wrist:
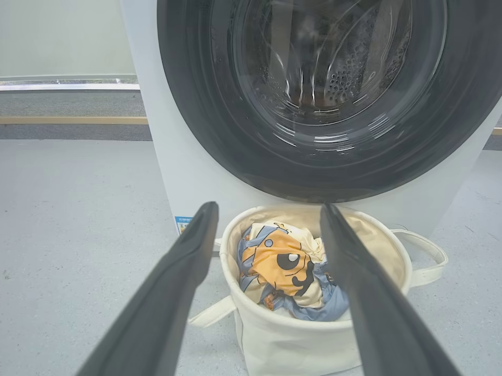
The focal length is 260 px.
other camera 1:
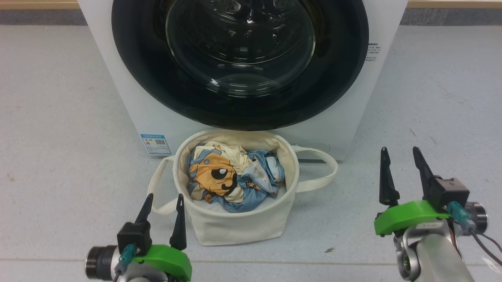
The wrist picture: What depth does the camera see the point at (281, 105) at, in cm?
45.0 centimeters

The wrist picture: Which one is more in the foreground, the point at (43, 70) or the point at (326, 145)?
the point at (326, 145)

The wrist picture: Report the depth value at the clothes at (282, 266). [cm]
42.7 centimeters

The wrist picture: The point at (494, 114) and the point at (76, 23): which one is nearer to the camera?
the point at (494, 114)

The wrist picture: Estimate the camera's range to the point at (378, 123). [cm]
43.3 centimeters

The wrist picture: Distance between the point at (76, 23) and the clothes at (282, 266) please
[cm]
135.2 centimeters

